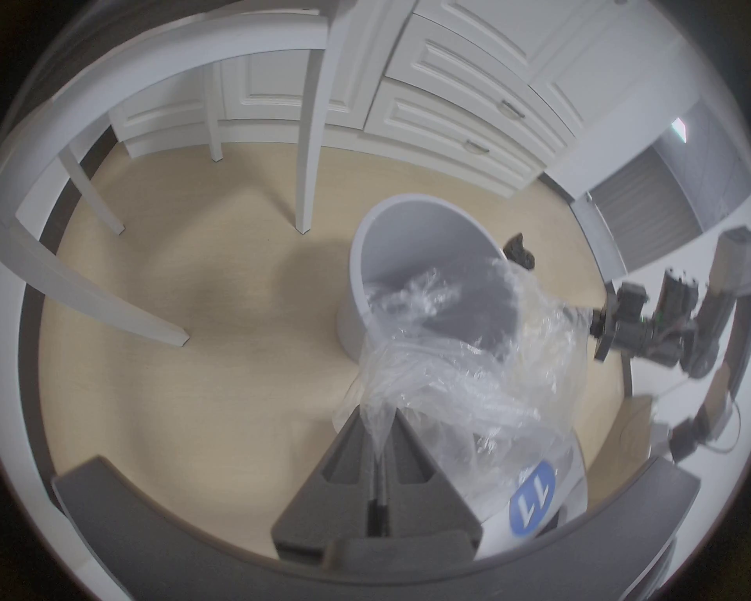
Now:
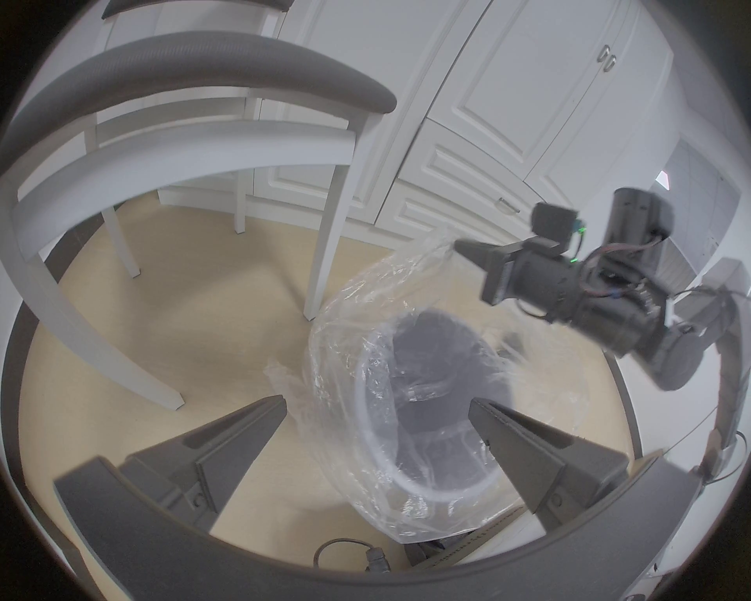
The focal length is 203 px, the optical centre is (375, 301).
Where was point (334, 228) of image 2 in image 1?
[315, 121]
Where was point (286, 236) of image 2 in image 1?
[267, 154]
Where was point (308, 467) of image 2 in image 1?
[317, 377]
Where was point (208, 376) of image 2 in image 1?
[209, 306]
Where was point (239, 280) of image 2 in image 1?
[224, 206]
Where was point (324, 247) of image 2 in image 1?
[307, 145]
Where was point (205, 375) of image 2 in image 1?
[206, 306]
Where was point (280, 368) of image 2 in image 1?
[279, 284]
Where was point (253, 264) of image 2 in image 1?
[236, 188]
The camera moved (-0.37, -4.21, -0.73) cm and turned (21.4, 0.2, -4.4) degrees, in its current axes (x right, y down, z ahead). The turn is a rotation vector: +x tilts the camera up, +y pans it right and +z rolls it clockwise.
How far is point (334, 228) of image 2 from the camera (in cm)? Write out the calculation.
Match in image 1: (315, 121)
Lens distortion: too large to triangulate
Depth by eye ≈ 28.2 cm
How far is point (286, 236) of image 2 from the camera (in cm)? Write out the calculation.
Match in image 1: (267, 154)
Lens distortion: too large to triangulate
Depth by eye ≈ 59.8 cm
